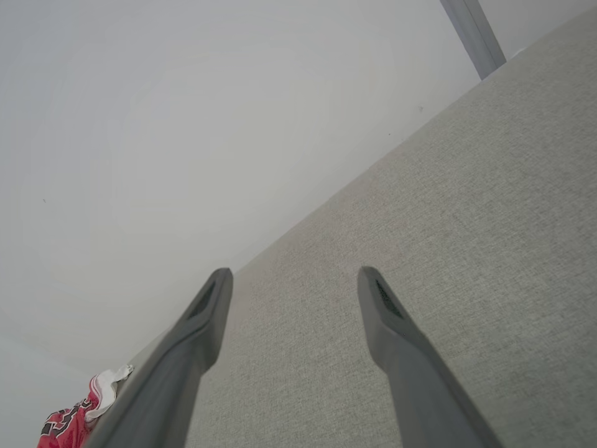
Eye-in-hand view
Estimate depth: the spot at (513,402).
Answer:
15.9 cm
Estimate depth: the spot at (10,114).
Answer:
53.2 cm
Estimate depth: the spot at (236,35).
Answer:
48.9 cm
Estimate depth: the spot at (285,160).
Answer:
60.0 cm
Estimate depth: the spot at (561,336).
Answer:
16.1 cm
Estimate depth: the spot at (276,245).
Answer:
47.4 cm
